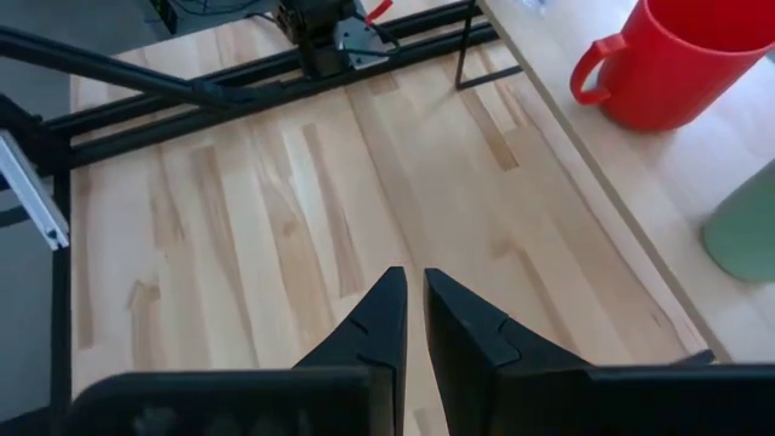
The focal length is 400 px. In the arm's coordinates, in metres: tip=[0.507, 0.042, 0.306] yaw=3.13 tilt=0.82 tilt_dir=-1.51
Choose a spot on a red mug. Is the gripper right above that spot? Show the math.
Red mug: pixel (679, 53)
Going straight down, the gripper lands at: (422, 375)
Gap right in the image ≈ 0.171 m
Gap up in the image ≈ 0.171 m
Image right, in the arm's axes = (cos(yaw), sin(yaw)) = (cos(3.13), sin(3.13)) = (-1.000, 0.012)
Image up, in the arm's axes = (-sin(yaw), cos(yaw)) = (-0.012, -1.000)
Move = gap right × image right + gap up × image up = 0.171 × (-1.000, 0.012) + 0.171 × (-0.012, -1.000) = (-0.173, -0.169) m
New position = tip + move = (0.507, 0.042) + (-0.173, -0.169) = (0.334, -0.127) m
Length of the move = √((-0.173)² + (-0.169)²) = 0.242 m
Lined up (within 0.02 m)? 0.242 ≥ 0.02, so no
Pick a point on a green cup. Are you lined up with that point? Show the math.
Green cup: pixel (739, 230)
Going straight down, the gripper lands at: (422, 375)
Gap right in the image ≈ 0.201 m
Gap up in the image ≈ 0.068 m
Image right, in the arm's axes = (cos(yaw), sin(yaw)) = (cos(3.13), sin(3.13)) = (-1.000, 0.012)
Image up, in the arm's axes = (-sin(yaw), cos(yaw)) = (-0.012, -1.000)
Move = gap right × image right + gap up × image up = 0.201 × (-1.000, 0.012) + 0.068 × (-0.012, -1.000) = (-0.202, -0.066) m
New position = tip + move = (0.507, 0.042) + (-0.202, -0.066) = (0.305, -0.024) m
Length of the move = √((-0.202)² + (-0.066)²) = 0.213 m
Lined up (within 0.02 m)? 0.213 ≥ 0.02, so no
